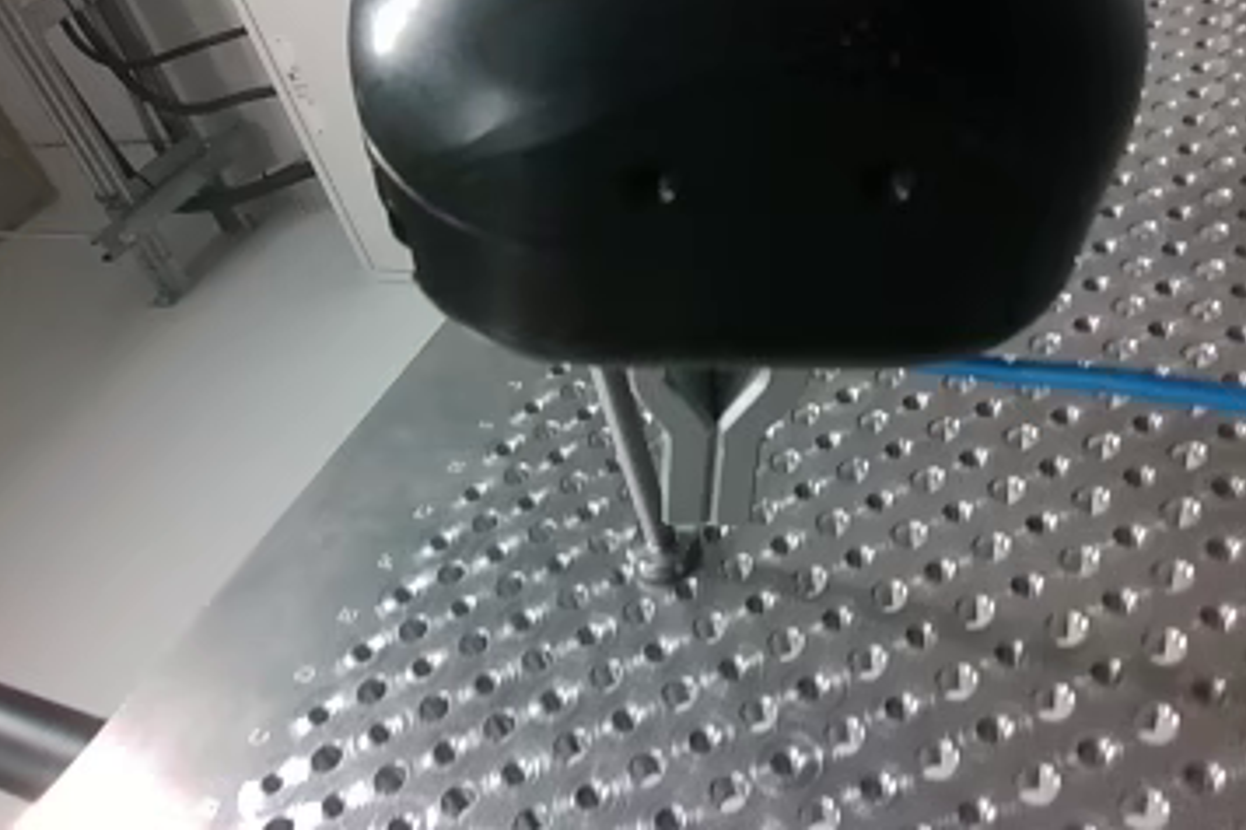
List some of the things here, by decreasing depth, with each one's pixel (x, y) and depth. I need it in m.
1. black tube: [295, 173]; 2.028 m
2. black tube: [82, 33]; 1.875 m

